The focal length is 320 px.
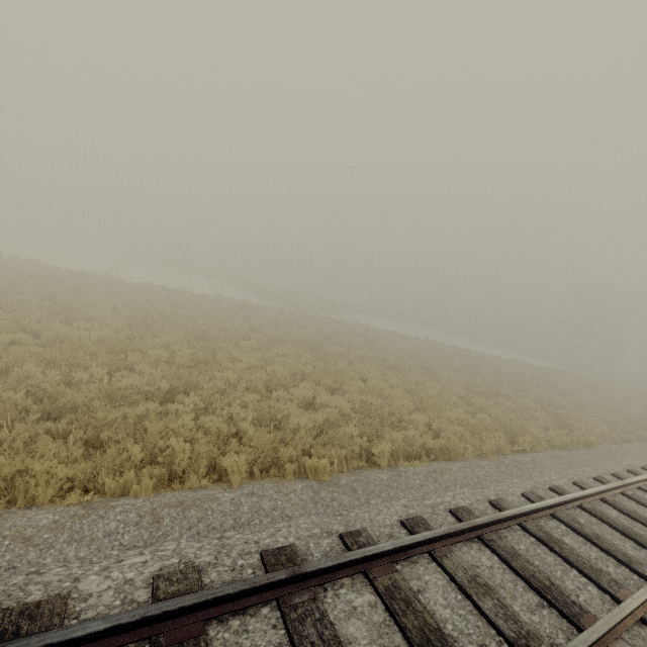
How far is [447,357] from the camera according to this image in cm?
2542

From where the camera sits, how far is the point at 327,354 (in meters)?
15.1

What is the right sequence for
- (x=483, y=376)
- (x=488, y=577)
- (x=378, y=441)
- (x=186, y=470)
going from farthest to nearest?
(x=483, y=376), (x=378, y=441), (x=186, y=470), (x=488, y=577)

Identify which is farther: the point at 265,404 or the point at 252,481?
the point at 265,404

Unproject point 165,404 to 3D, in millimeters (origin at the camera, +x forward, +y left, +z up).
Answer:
(7773, 3802, -1956)

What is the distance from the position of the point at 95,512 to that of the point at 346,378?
9.03 metres

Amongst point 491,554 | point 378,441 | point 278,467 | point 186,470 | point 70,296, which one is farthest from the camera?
point 70,296

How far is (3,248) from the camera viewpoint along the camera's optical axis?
2988cm

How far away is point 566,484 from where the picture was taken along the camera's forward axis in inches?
289

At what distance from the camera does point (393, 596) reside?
11.4 ft

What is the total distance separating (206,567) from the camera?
337 centimetres

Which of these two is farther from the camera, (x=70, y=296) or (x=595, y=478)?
(x=70, y=296)

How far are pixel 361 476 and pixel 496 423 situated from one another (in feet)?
25.4

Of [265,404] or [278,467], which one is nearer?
[278,467]

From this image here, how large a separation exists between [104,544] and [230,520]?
1.39m

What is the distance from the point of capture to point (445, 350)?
28.5 meters

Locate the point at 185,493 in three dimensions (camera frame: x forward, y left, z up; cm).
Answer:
(462, 197, -243)

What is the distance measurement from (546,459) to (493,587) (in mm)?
6416

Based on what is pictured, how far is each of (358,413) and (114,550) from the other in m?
7.40

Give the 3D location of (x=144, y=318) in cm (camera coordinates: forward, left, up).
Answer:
(1345, 746, 19)

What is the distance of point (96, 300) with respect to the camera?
49.9ft
